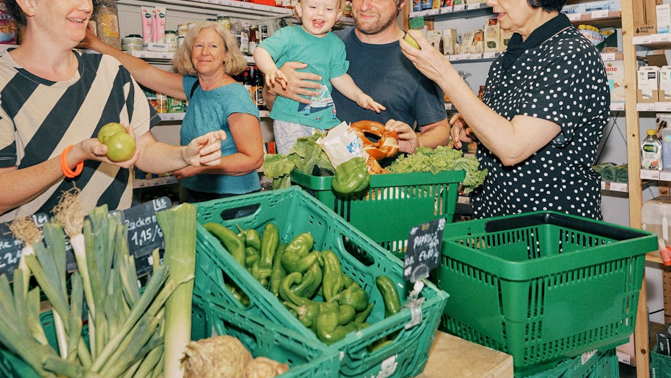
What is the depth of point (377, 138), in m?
1.759
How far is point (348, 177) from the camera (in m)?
1.378
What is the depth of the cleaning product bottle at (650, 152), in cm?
341.4
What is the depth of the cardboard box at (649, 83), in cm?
346.5
